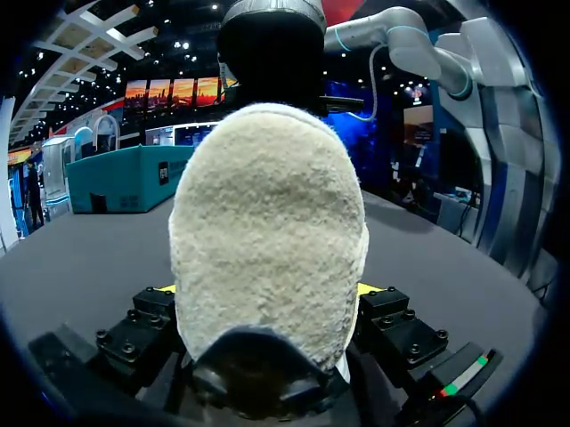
larger camera distance pixel [434, 237] or pixel [155, 113]: pixel [155, 113]
which nearer pixel [167, 129] or pixel [155, 182]: pixel [155, 182]
farther from viewpoint pixel [198, 92] vs pixel [123, 256]: pixel [198, 92]
d(pixel [404, 217], pixel [198, 92]): 540 centimeters
depth to pixel [404, 217]: 34 centimeters
